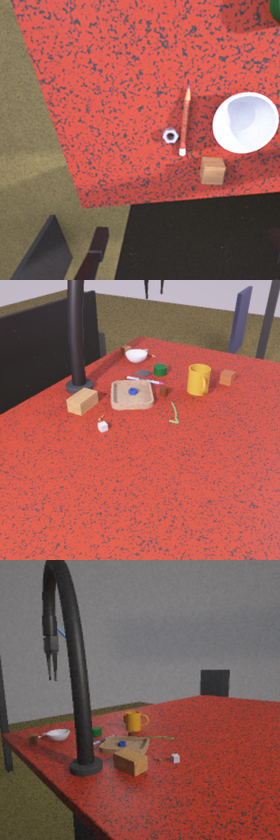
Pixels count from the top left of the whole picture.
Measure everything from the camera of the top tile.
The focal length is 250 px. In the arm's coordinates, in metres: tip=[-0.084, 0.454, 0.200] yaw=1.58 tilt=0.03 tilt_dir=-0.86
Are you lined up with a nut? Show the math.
Nut: at (168, 138)
Going straight down, the gripper lands at: (178, 102)
Gap right in the picture ~ -0.010 m
Gap up in the picture ~ -0.052 m
Picture right, in the arm's axes = (cos(yaw), sin(yaw)) = (cos(1.58), sin(1.58)) = (-0.009, 1.000)
Picture up, in the arm's axes = (-sin(yaw), cos(yaw)) = (-1.000, -0.009)
Move = gap right * picture right + gap up * picture up = -0.010 * (-0.009, 1.000) + (-0.052) * (-1.000, -0.009) = (0.052, -0.010) m
New position = tip + move = (-0.084, 0.454) + (0.052, -0.010) = (-0.032, 0.444) m
Length of the move = sqrt(0.052**2 + (-0.010)**2) = 0.053 m
Lined up (within 0.02 m)? 0.053 >= 0.02, so no
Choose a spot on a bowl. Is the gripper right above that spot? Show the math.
Bowl: at (245, 122)
Going straight down, the gripper lands at: (178, 102)
Gap right in the picture ~ 0.096 m
Gap up in the picture ~ -0.024 m
Picture right, in the arm's axes = (cos(yaw), sin(yaw)) = (cos(1.58), sin(1.58)) = (-0.009, 1.000)
Picture up, in the arm's axes = (-sin(yaw), cos(yaw)) = (-1.000, -0.009)
Move = gap right * picture right + gap up * picture up = 0.096 * (-0.009, 1.000) + (-0.024) * (-1.000, -0.009) = (0.023, 0.096) m
New position = tip + move = (-0.084, 0.454) + (0.023, 0.096) = (-0.061, 0.550) m
Length of the move = sqrt(0.023**2 + 0.096**2) = 0.099 m
Lined up (within 0.02 m)? 0.099 >= 0.02, so no
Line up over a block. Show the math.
Block: at (212, 171)
Going straight down, the gripper lands at: (178, 102)
Gap right in the picture ~ 0.053 m
Gap up in the picture ~ -0.088 m
Picture right, in the arm's axes = (cos(yaw), sin(yaw)) = (cos(1.58), sin(1.58)) = (-0.009, 1.000)
Picture up, in the arm's axes = (-sin(yaw), cos(yaw)) = (-1.000, -0.009)
Move = gap right * picture right + gap up * picture up = 0.053 * (-0.009, 1.000) + (-0.088) * (-1.000, -0.009) = (0.088, 0.054) m
New position = tip + move = (-0.084, 0.454) + (0.088, 0.054) = (0.004, 0.508) m
Length of the move = sqrt(0.088**2 + 0.054**2) = 0.103 m
Lined up already (within 0.02 m)? 0.103 >= 0.02, so no
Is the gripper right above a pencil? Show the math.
Pencil: at (185, 122)
Going straight down, the gripper lands at: (178, 102)
Gap right in the picture ~ 0.012 m
Gap up in the picture ~ -0.026 m
Picture right, in the arm's axes = (cos(yaw), sin(yaw)) = (cos(1.58), sin(1.58)) = (-0.009, 1.000)
Picture up, in the arm's axes = (-sin(yaw), cos(yaw)) = (-1.000, -0.009)
Move = gap right * picture right + gap up * picture up = 0.012 * (-0.009, 1.000) + (-0.026) * (-1.000, -0.009) = (0.026, 0.012) m
New position = tip + move = (-0.084, 0.454) + (0.026, 0.012) = (-0.058, 0.466) m
Length of the move = sqrt(0.026**2 + 0.012**2) = 0.029 m
Lined up (within 0.02 m)? 0.029 >= 0.02, so no
